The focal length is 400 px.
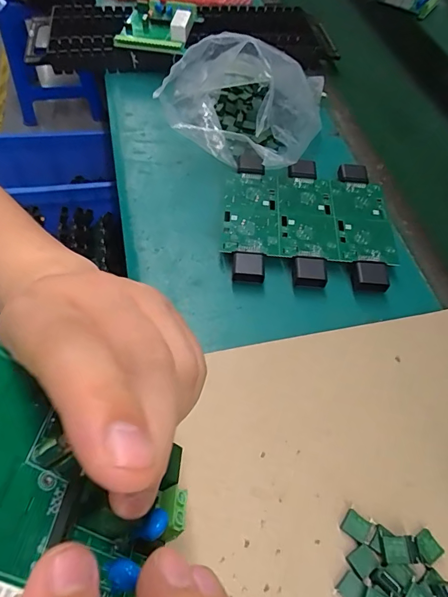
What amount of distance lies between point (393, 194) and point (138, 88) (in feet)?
1.281

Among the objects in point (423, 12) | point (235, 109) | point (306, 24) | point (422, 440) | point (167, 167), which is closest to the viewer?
point (422, 440)

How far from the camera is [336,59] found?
0.609 metres

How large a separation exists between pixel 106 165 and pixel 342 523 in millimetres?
1302

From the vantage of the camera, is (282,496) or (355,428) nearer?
(282,496)

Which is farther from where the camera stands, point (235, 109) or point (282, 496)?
point (235, 109)

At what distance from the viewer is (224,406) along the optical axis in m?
0.327

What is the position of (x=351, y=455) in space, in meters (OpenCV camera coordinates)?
(0.101, 0.125, 0.316)

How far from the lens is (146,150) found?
49.7 cm

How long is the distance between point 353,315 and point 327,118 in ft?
1.058

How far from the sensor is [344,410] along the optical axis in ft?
1.093

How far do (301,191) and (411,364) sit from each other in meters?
0.215

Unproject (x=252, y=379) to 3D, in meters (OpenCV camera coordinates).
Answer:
(0.024, 0.069, 0.339)

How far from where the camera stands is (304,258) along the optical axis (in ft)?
1.298

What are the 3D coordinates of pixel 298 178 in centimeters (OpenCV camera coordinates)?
(8.5, -13.7, 45.4)

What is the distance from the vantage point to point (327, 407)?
0.333 meters

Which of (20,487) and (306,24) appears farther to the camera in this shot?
(306,24)

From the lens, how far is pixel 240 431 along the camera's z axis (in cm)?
32.0

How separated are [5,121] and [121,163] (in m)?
1.688

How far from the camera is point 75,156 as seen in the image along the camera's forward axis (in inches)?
54.26

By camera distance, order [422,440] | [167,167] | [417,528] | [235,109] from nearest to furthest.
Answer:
[417,528] → [422,440] → [167,167] → [235,109]

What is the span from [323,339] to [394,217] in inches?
7.48

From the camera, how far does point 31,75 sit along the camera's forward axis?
1.673 meters
